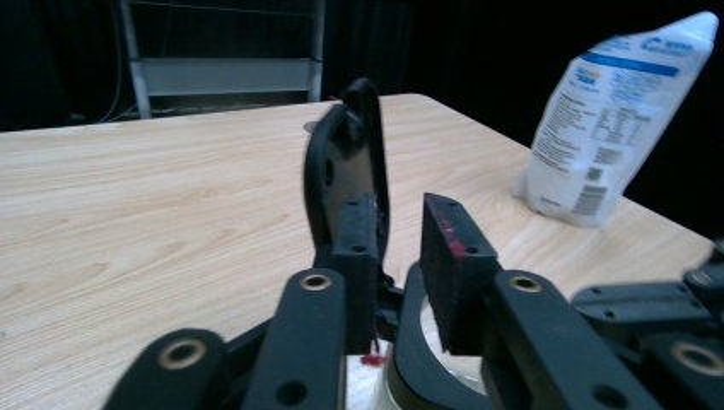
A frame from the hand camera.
The range from the camera to the point at (x=569, y=142) is 13 in.
Depth-wise, the point at (x=603, y=217) exceeds the point at (x=320, y=154) by 10 in.
Looking at the point at (x=313, y=62) and the point at (x=40, y=323), the one further back is the point at (x=313, y=62).
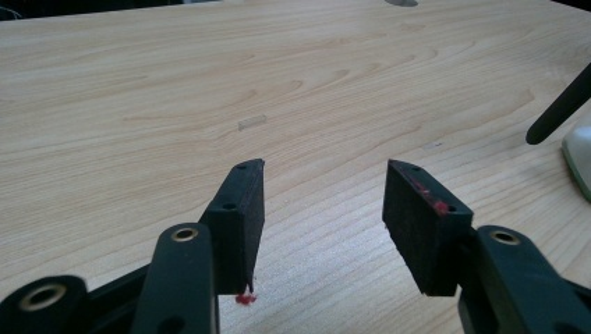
The range from the camera to the point at (x=180, y=28) is 13 in.
Depth-wise, the point at (x=407, y=75) exceeds the point at (x=449, y=304) by 6 in.
Looking at the point at (x=82, y=240) and the point at (x=211, y=38), the one further back is the point at (x=211, y=38).
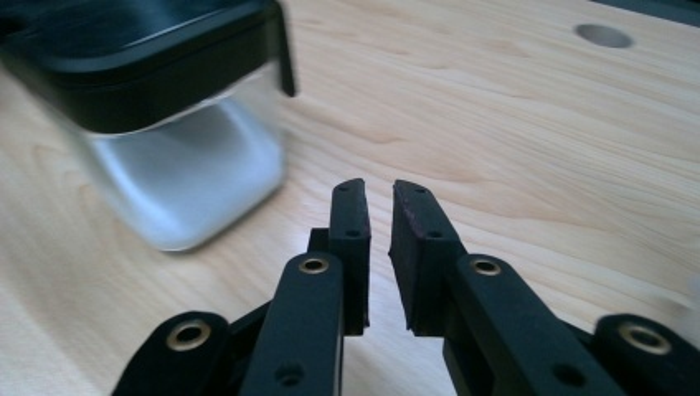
The range from the camera to the point at (x=357, y=32) is 12 in.
Depth-wise, the point at (x=309, y=154) exceeds the point at (x=198, y=289) by 2 in.
Looking at the point at (x=557, y=208) and the point at (x=223, y=202), the one further back is the point at (x=557, y=208).
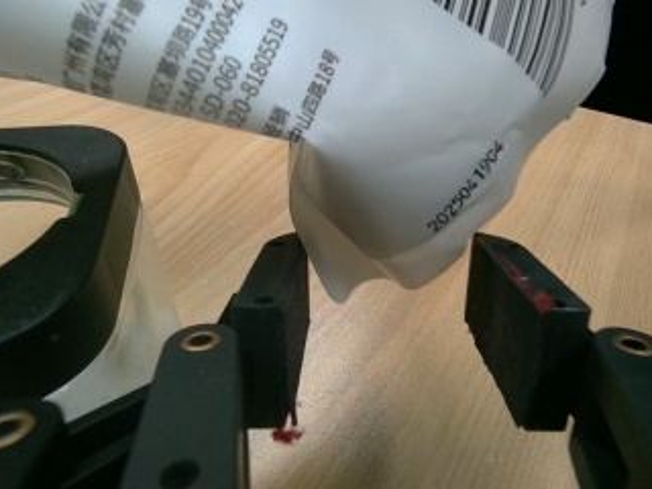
The range from the camera to the point at (x=225, y=296) is 7 in.
Looking at the point at (x=402, y=45) and the point at (x=296, y=243), the one further back is the point at (x=296, y=243).
